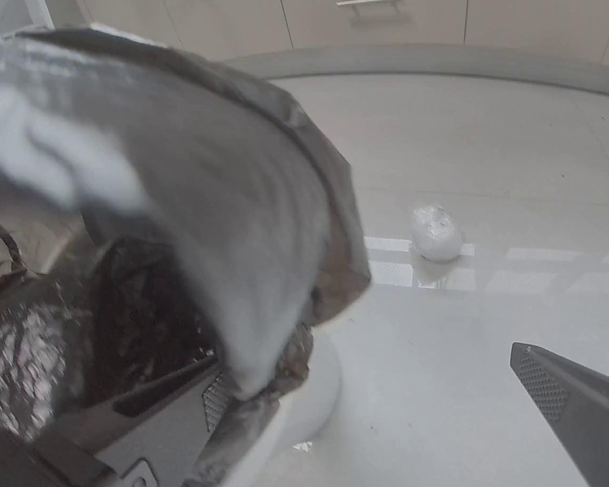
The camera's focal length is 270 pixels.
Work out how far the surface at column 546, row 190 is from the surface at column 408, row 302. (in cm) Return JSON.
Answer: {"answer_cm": 32}
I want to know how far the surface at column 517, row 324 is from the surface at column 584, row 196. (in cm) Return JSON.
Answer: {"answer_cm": 29}
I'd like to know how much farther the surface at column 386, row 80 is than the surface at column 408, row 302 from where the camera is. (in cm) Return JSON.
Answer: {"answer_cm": 31}
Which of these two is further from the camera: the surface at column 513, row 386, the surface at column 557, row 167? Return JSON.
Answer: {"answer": "surface at column 557, row 167"}
